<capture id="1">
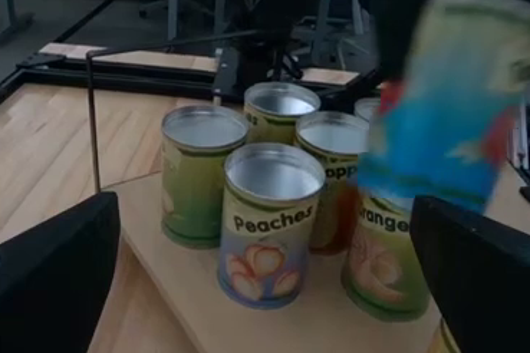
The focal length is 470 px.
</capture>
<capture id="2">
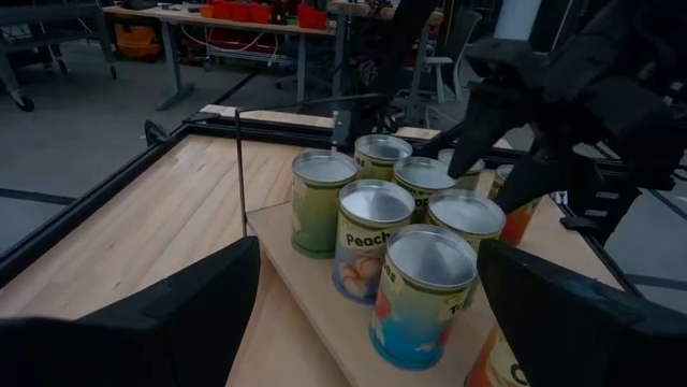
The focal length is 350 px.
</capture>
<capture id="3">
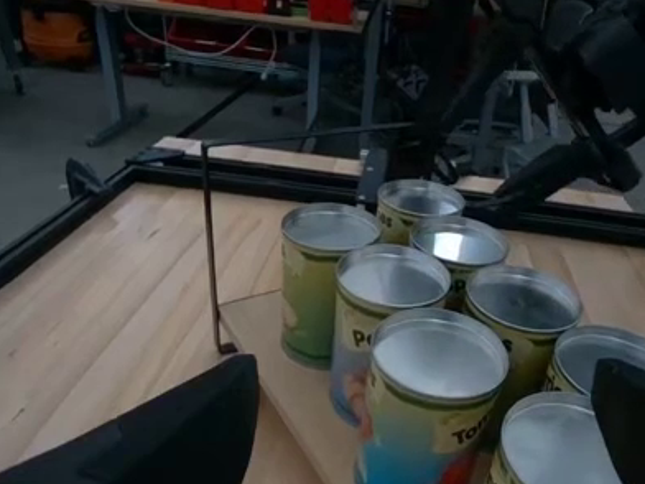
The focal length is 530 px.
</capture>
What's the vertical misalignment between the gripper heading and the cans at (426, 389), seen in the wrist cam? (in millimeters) Down: 67 mm.
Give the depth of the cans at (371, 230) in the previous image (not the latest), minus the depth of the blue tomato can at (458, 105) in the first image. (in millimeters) 94 mm.
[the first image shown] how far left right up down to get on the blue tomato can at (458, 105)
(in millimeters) Right: 86 mm; up: 1 mm.
